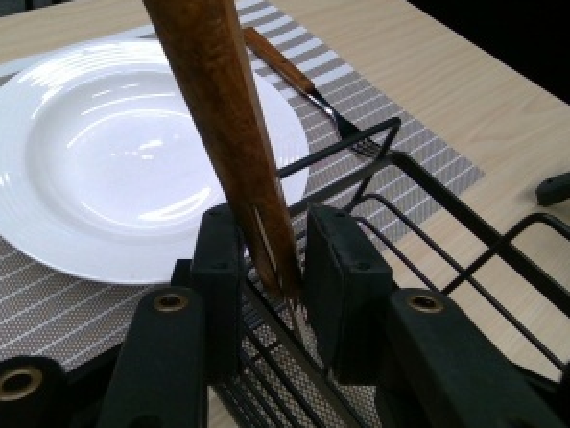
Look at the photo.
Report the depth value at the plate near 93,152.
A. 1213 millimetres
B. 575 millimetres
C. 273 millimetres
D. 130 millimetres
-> C
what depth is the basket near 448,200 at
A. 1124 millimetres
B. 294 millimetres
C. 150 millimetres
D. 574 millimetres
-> C
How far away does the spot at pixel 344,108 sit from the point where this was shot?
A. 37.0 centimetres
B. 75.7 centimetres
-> A
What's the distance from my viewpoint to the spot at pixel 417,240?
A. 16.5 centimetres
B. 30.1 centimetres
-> B
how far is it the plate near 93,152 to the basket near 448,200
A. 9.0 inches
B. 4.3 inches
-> A
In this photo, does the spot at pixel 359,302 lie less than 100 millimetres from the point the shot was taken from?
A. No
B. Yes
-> B
